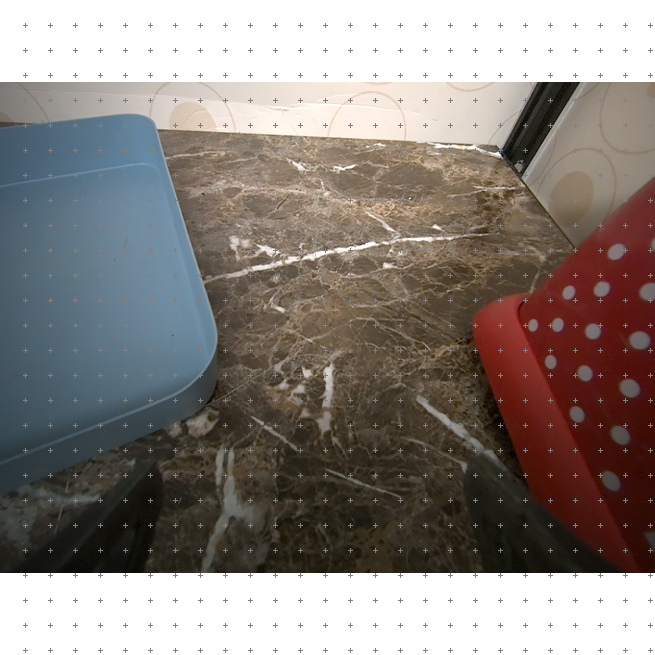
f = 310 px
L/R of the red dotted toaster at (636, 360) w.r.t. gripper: right
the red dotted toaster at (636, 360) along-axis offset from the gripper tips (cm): 3.1
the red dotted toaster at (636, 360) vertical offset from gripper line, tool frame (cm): up by 1.8
